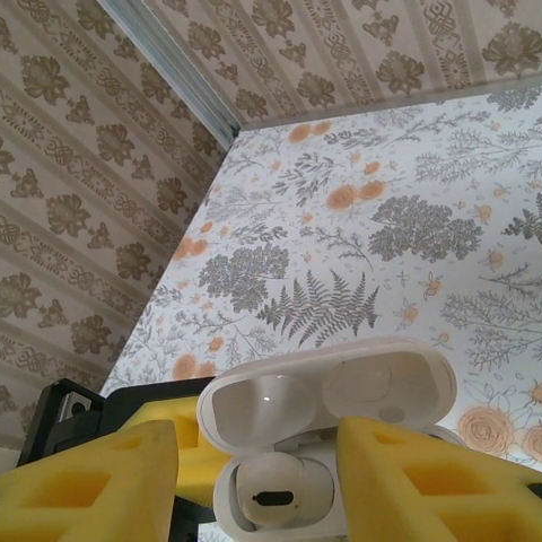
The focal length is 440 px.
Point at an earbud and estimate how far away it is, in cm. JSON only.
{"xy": [277, 495], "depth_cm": 9.8}
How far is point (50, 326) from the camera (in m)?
0.669
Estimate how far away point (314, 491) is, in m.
0.097
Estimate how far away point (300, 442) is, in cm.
10.5
